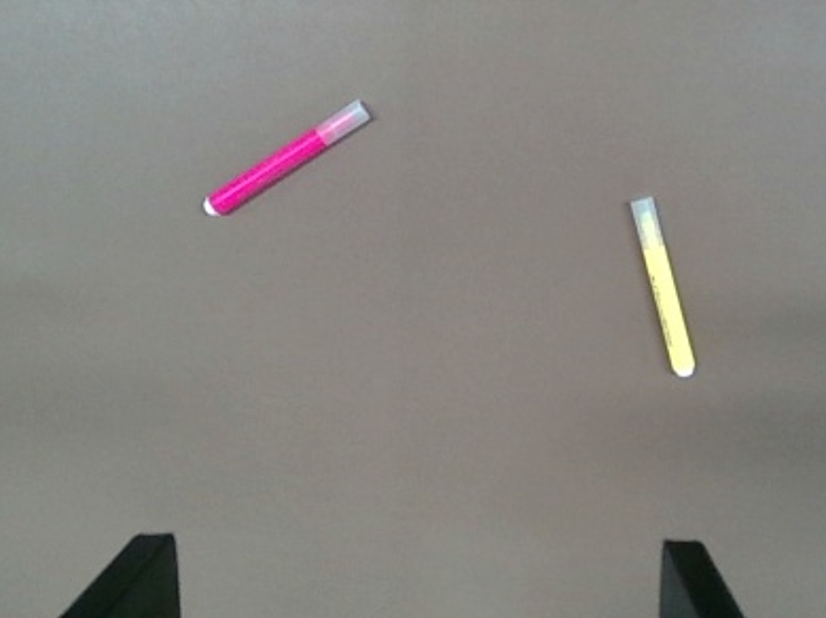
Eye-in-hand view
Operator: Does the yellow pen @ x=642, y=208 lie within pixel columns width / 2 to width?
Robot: yes
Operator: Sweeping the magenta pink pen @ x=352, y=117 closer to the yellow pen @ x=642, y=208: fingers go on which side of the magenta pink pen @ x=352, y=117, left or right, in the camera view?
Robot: left
